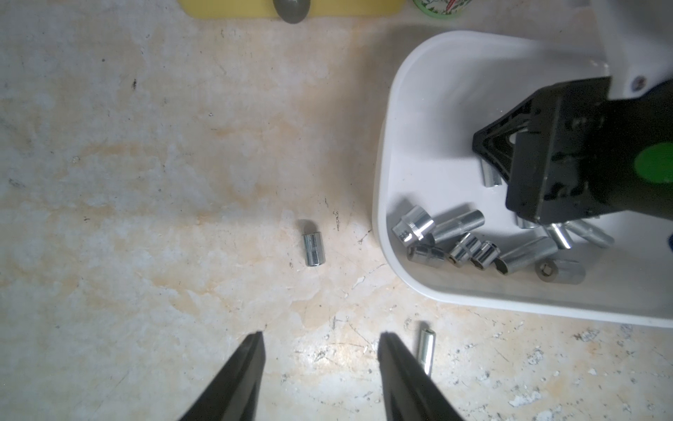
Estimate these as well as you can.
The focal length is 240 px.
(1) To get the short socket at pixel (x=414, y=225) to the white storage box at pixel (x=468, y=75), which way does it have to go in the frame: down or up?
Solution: up
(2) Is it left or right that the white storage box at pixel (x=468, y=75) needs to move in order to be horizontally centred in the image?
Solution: left
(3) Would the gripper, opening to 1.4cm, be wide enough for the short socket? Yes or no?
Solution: no
